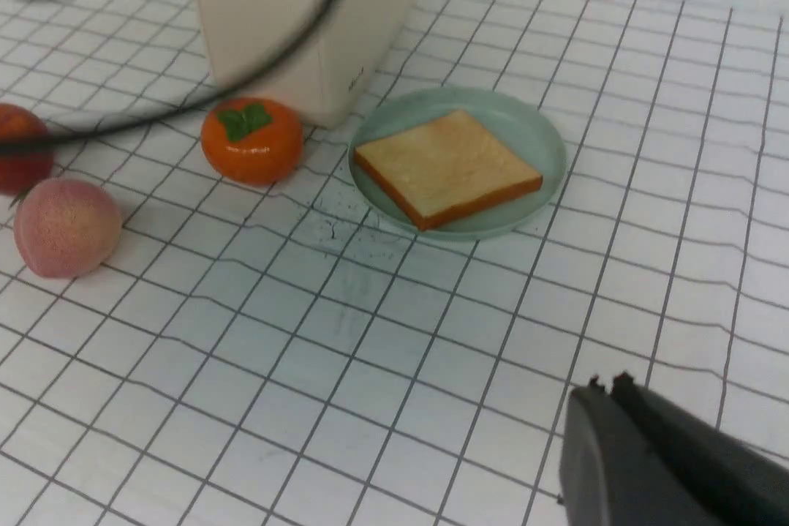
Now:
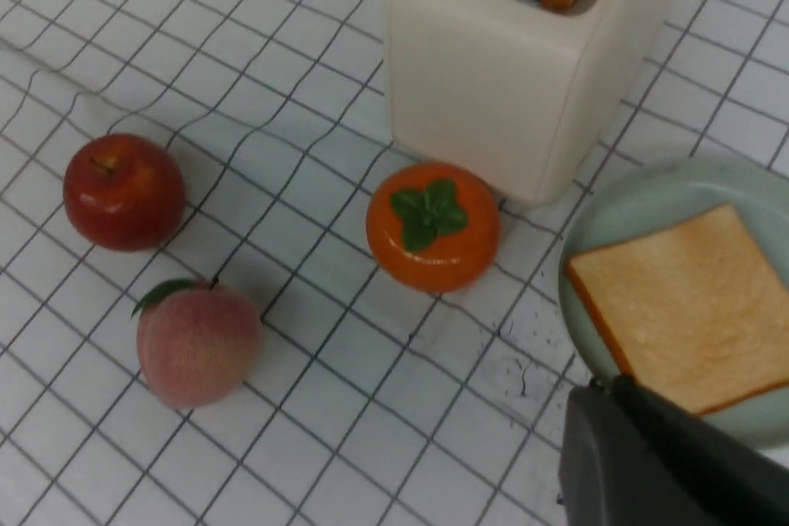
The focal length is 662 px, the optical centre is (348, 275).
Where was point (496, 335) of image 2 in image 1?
[311, 208]
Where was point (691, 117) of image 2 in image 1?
[435, 75]
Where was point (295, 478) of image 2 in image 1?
[156, 317]
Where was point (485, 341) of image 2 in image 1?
[302, 212]
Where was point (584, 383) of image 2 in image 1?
[376, 225]
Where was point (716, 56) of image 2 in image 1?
[449, 43]
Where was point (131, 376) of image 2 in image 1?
[10, 277]
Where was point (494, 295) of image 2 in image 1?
[307, 185]
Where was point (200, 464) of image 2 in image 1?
[73, 325]
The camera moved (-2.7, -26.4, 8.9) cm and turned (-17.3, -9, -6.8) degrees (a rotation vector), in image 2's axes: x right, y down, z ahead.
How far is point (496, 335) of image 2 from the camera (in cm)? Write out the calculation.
In image 1: (311, 208)
Lens distortion: small
Without the rotation = (311, 208) rotated by (17.3, 9, 6.8) degrees = (439, -6)
Disparity in y = -6 - 335 = -341 px
Pixels from centre = -6 - 275 = -281 px
Depth = (focal length * move down - pixels from centre * move ahead) / disparity = (662 * (-26.4) - (-281) * 8.9) / (-341) = (-17476.8 - (-2500.9)) / (-341) = -14975.9 / (-341) = 43.9 cm
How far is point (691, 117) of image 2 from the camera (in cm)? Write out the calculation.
In image 1: (435, 75)
Lens distortion: small
Without the rotation = (435, 75) rotated by (17.3, 9, 6.8) degrees = (609, -166)
Disparity in y = -166 - 117 = -283 px
Pixels from centre = -166 - 275 = -441 px
Depth = (focal length * move down - pixels from centre * move ahead) / disparity = (662 * (-26.4) - (-441) * 8.9) / (-283) = (-17476.8 - (-3924.9)) / (-283) = -13551.9 / (-283) = 47.9 cm
